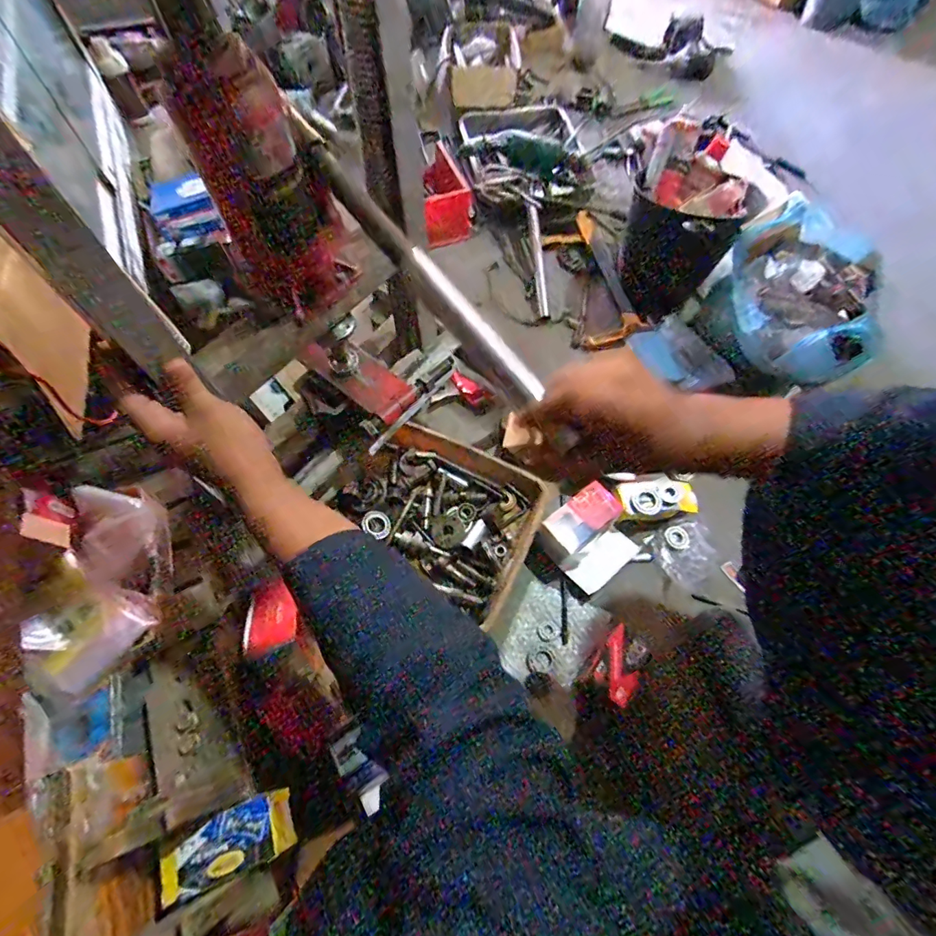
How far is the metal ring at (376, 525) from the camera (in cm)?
75.7
